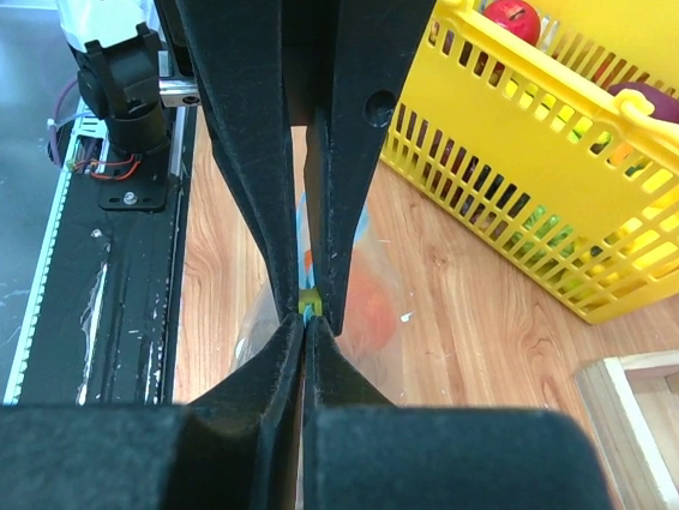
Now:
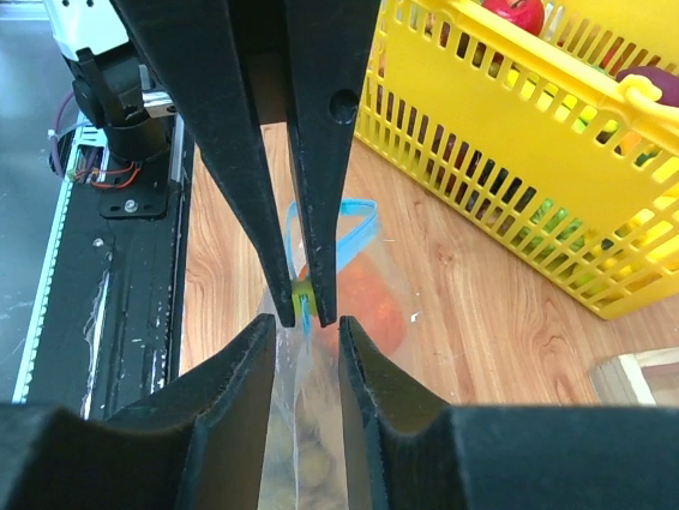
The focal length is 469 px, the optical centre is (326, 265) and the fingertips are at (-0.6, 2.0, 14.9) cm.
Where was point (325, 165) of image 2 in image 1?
[353, 167]
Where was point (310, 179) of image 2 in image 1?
[335, 181]
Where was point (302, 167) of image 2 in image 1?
[329, 167]
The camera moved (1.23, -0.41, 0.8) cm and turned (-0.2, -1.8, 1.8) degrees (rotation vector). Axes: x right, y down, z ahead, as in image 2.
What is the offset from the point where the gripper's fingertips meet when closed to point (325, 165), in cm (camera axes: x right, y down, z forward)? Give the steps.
Same point in image 1: (353, 167)
Lens distortion: small
With the camera's turn undone = (353, 167) rotated by (0.2, 1.8, -1.8) degrees = (365, 164)
Shift in x = 365 - 325 = 40 px
Pixels from centre = 365 - 326 = 39 px
Depth = (focal length * move right - pixels from centre * move ahead) / shift = (469 * 1.23 - 39 * 0.8) / 40 = (576.87 - 31.2) / 40 = 545.67 / 40 = 13.6 cm
Right of the camera = (x - centre x) * depth / focal length = (325 - 326) * 13.6 / 469 = 0.0 cm
Down from the camera = (y - centre y) * depth / focal length = (165 - 265) * 13.6 / 469 = -2.9 cm
From the fingertips = (right, down, depth) - fingertips = (0.0, -2.9, 13.6) - (-0.6, 2.0, 14.9) = (0.6, -4.9, -1.3) cm
Is that point where the fingertips would close? no
